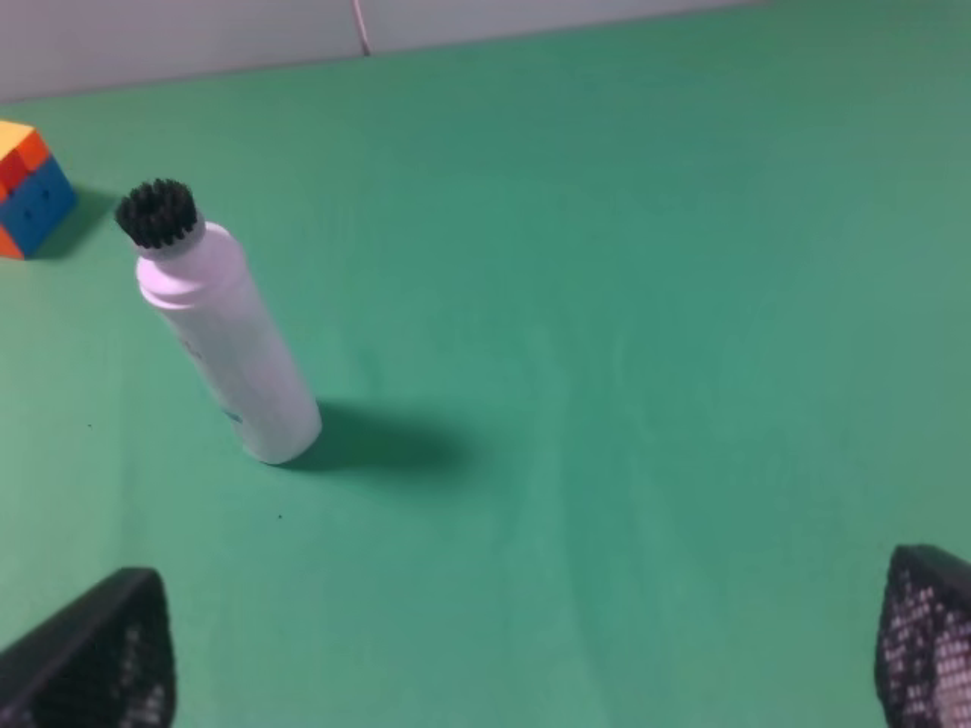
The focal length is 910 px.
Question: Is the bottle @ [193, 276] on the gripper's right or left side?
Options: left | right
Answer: left

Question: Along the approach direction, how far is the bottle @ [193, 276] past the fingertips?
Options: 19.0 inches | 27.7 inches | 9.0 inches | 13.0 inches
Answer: 9.0 inches

